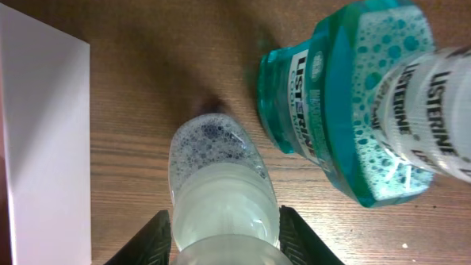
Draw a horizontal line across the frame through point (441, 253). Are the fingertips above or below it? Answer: The fingertips appear above point (441, 253) in the frame.
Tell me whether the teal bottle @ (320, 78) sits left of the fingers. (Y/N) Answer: N
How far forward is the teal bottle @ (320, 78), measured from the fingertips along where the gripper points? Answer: The teal bottle @ (320, 78) is 0.024 metres ahead.
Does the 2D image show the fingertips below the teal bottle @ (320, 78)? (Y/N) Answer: Y.
